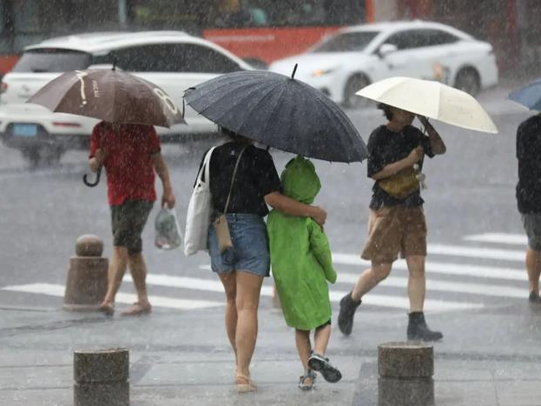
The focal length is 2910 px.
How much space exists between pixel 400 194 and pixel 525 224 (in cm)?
340

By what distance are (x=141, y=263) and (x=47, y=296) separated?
309 cm

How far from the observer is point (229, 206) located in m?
16.7

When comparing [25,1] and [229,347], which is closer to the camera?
[229,347]

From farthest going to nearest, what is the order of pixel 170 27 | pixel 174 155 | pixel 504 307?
pixel 170 27, pixel 174 155, pixel 504 307

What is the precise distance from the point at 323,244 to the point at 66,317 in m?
6.76

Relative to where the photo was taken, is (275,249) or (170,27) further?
(170,27)

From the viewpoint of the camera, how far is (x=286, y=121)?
16203 mm

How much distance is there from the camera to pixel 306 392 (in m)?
16.9

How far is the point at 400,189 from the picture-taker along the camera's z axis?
2016cm

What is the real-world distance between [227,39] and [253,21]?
75 centimetres

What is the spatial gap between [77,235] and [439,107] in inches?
548

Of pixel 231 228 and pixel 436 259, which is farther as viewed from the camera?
pixel 436 259

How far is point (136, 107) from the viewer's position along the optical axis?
21.3 meters

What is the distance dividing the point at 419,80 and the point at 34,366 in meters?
3.40

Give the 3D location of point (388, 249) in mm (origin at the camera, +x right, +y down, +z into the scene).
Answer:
(832, 330, 20531)

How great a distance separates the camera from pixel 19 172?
4400 cm

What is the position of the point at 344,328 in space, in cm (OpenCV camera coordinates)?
(54, 91, 2131)

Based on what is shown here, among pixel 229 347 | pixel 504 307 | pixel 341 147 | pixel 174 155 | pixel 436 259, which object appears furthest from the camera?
pixel 174 155

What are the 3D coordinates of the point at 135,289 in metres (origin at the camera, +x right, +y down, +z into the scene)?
(-1.19, 0.75, 25.55)

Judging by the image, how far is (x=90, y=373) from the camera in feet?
51.1

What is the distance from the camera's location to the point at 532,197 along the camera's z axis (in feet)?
75.2

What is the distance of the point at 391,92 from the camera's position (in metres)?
19.4
